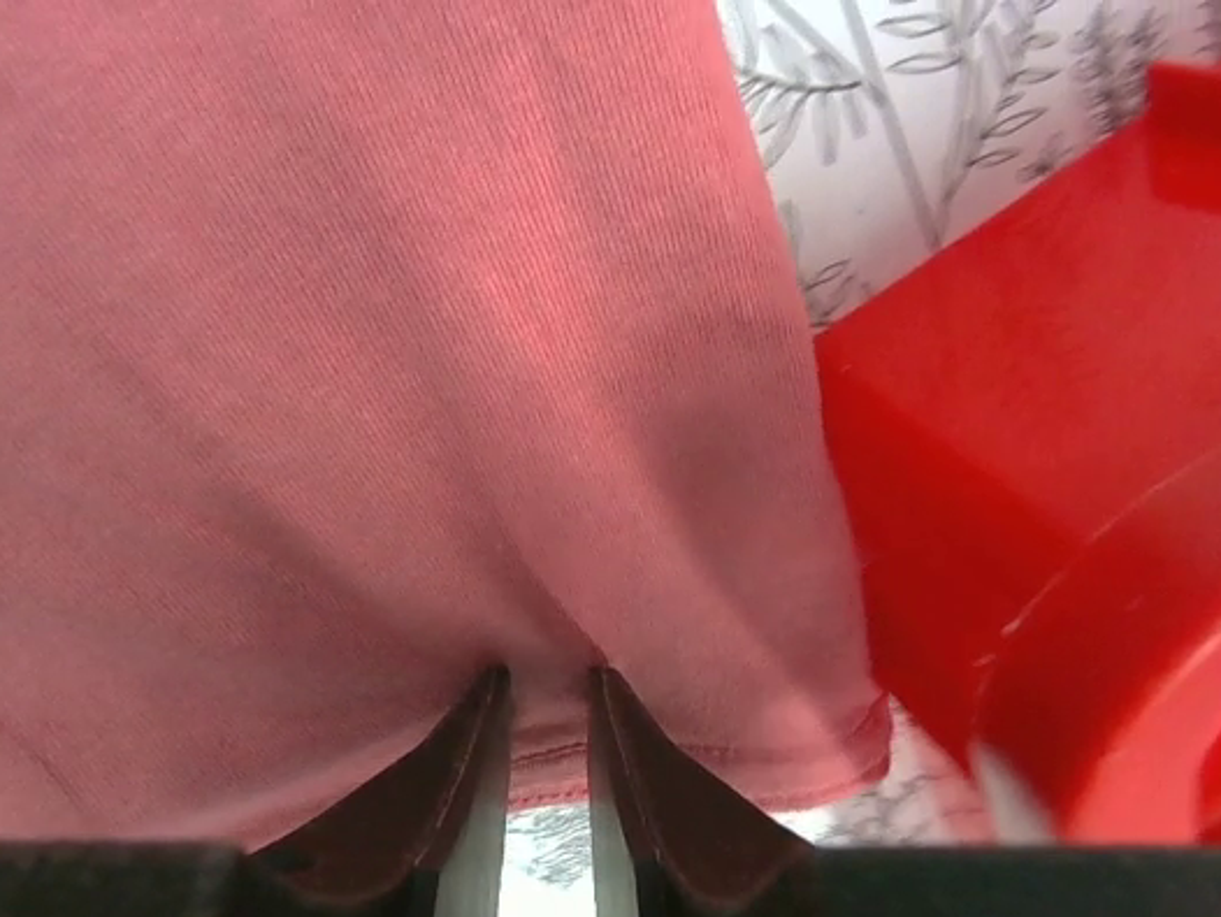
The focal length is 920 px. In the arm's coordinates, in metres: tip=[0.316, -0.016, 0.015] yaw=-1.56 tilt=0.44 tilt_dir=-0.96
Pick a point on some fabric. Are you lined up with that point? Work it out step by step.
Fabric: at (293, 360)
Where the gripper would land: (547, 684)
Gap right in the image ≈ -0.030 m
Gap up in the image ≈ 0.059 m
Image right, in the arm's axes = (cos(yaw), sin(yaw)) = (cos(-1.56), sin(-1.56)) = (0.011, -1.000)
Image up, in the arm's axes = (-sin(yaw), cos(yaw)) = (1.000, 0.011)
Move = gap right · image right + gap up · image up = -0.030 · (0.011, -1.000) + 0.059 · (1.000, 0.011) = (0.059, 0.031) m
Target = tip + move = (0.316, -0.016) + (0.059, 0.031) = (0.375, 0.015) m
Length of the move = √(0.059² + 0.031²) = 0.067 m
Lined up (within 0.02 m)? 0.067 ≥ 0.02, so no
